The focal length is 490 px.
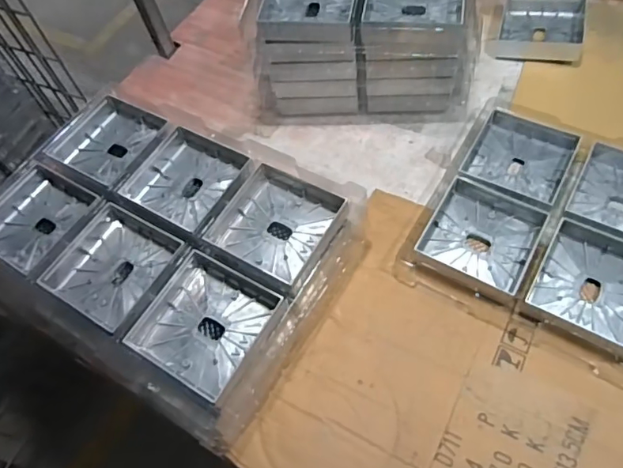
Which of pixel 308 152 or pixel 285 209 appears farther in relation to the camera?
pixel 308 152

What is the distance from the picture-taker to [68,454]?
1311 mm

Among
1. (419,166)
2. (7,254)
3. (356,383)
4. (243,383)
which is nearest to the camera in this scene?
(243,383)

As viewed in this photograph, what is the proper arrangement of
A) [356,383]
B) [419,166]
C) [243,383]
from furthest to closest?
1. [419,166]
2. [356,383]
3. [243,383]

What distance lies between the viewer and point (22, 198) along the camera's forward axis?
71.7 cm

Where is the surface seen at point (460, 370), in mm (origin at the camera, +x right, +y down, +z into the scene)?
(182, 166, 597)

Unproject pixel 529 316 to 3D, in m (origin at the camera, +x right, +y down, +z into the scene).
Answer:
(0.276, 0.105, 0.620)

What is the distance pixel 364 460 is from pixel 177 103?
0.68m

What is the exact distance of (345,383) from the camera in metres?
0.61

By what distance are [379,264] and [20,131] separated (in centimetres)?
97.0

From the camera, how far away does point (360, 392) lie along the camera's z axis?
59.9cm

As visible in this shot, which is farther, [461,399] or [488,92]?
[488,92]

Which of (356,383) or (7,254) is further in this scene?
(7,254)

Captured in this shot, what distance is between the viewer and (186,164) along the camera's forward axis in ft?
2.34

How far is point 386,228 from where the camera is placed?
0.71 meters

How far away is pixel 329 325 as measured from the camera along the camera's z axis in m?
0.65

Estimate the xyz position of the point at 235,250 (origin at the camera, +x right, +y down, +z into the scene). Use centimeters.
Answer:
(-9.8, 2.1, 63.0)

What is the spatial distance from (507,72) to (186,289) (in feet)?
2.20

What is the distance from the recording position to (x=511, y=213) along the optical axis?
0.69 meters

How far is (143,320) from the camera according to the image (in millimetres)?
574

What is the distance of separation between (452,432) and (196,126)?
531mm

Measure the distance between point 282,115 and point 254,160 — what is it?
0.745ft

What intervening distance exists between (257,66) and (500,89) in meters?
0.42
